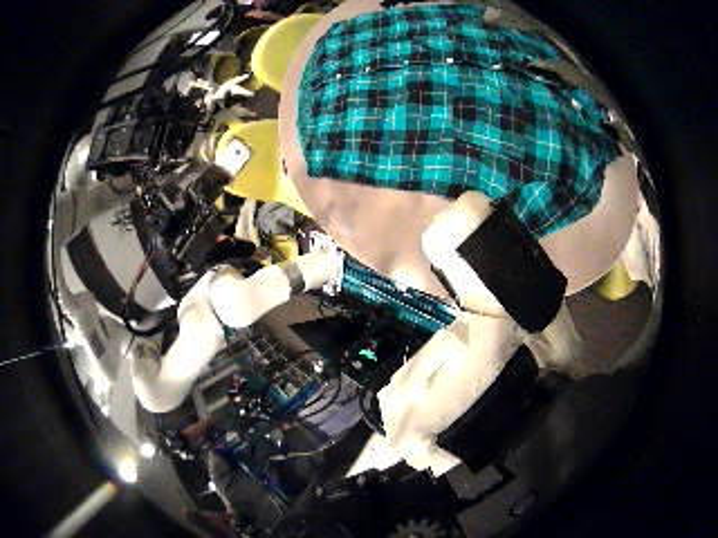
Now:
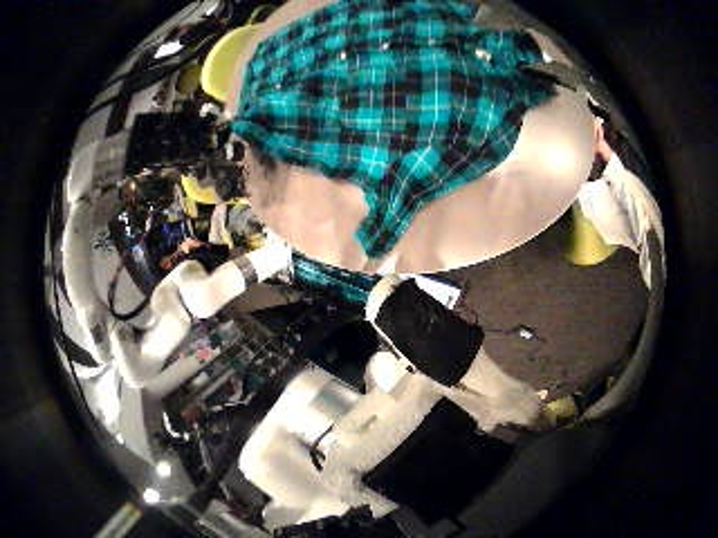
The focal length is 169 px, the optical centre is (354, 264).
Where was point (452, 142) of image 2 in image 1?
[565, 184]
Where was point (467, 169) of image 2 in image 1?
[572, 212]
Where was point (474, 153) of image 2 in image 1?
[578, 199]
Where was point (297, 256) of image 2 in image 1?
[349, 267]
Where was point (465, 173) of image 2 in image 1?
[570, 215]
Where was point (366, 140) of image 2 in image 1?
[487, 157]
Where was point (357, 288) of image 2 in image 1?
[422, 311]
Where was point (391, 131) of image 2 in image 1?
[513, 156]
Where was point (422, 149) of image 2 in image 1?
[540, 183]
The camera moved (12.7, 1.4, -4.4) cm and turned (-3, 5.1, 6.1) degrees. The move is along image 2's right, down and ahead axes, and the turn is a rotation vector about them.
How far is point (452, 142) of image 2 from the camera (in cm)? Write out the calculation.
Same point in image 1: (565, 184)
Lens distortion: too large to triangulate
Depth by eye ≈ 15.6 cm
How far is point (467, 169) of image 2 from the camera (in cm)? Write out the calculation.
Same point in image 1: (572, 212)
Lens distortion: too large to triangulate
Depth by eye ≈ 16.3 cm
